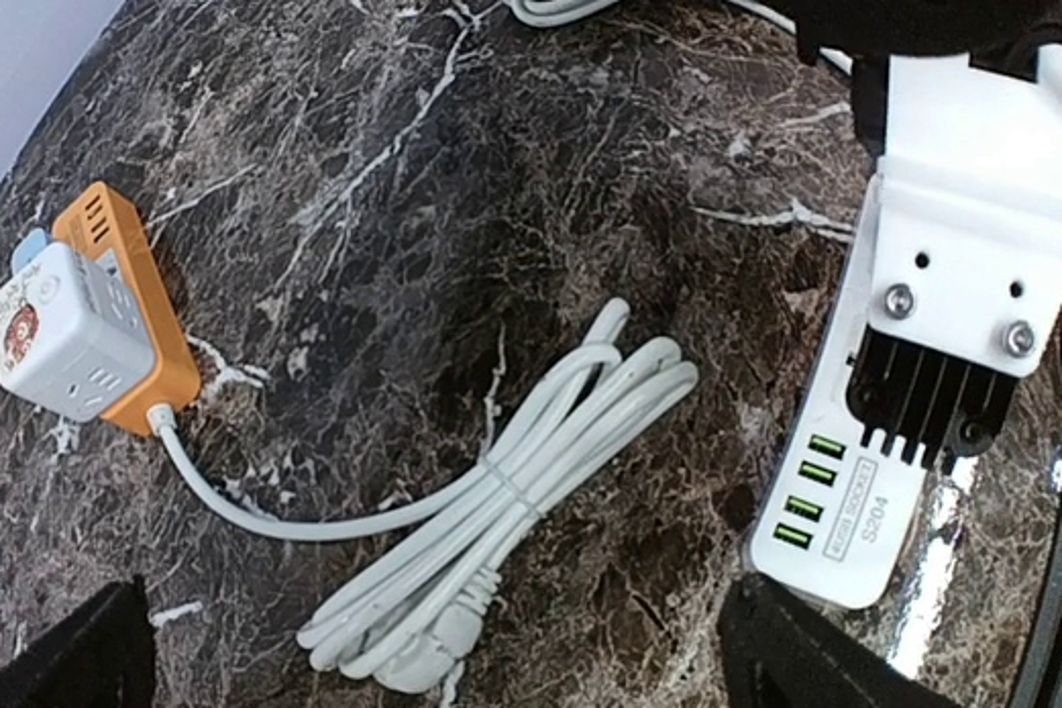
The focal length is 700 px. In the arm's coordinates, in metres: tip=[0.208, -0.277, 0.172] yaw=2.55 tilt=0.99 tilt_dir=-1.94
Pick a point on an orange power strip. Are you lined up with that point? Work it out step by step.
Orange power strip: pixel (100, 225)
Going straight down, the gripper lands at: (592, 625)
Offset right in the picture ≈ -0.251 m
Offset up in the picture ≈ 0.211 m
Picture right, in the arm's axes = (cos(yaw), sin(yaw)) = (cos(2.55), sin(2.55)) = (-0.830, 0.558)
Picture up, in the arm's axes = (-sin(yaw), cos(yaw)) = (-0.558, -0.830)
Move = offset right · picture right + offset up · picture up = -0.251 · (-0.830, 0.558) + 0.211 · (-0.558, -0.830) = (0.091, -0.315) m
New position = tip + move = (0.208, -0.277) + (0.091, -0.315) = (0.299, -0.592) m
Length of the move = √(0.091² + (-0.315)²) = 0.328 m
Lined up (within 0.02 m)? 0.328 ≥ 0.02, so no
